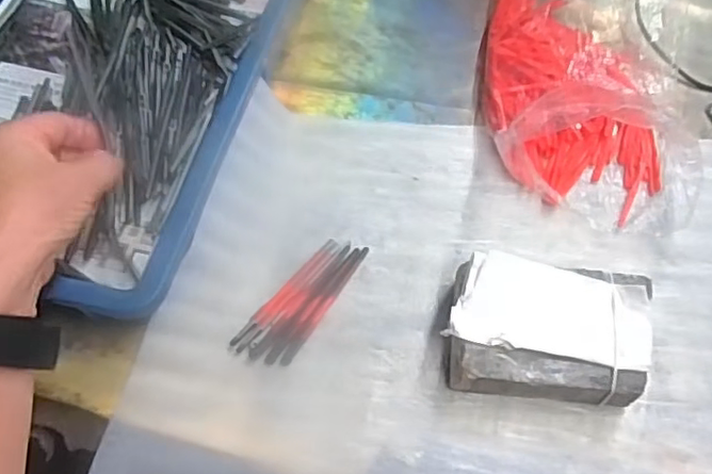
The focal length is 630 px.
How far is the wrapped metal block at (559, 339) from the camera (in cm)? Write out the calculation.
Endpoints: (441, 331), (652, 331)
Real span ≈ 13.8 cm
Apparent span = 652 - 441 = 211 px
Depth = focal length * real span / apparent span = 630 * 13.8 / 211 = 41.2 cm
